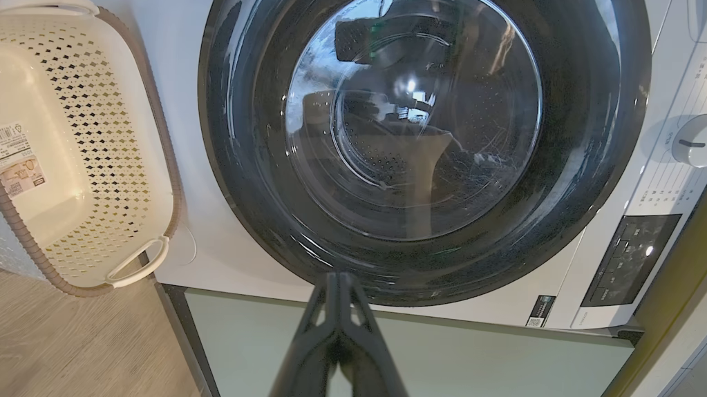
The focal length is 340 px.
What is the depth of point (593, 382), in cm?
53.3
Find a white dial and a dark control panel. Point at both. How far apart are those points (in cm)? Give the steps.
White dial: at (701, 139), depth ~ 33.9 cm
Dark control panel: at (630, 257), depth ~ 43.0 cm
Gap in the image plane ~ 13.2 cm
Depth gap = 43.0 - 33.9 = 9.1 cm
Distance = sqrt(gap in the image plane**2 + depth gap**2) = sqrt(13.2**2 + 9.1**2) = 16.0 cm
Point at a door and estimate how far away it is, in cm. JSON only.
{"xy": [423, 130], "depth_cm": 41.8}
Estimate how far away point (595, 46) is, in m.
0.30
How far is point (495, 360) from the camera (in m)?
0.56
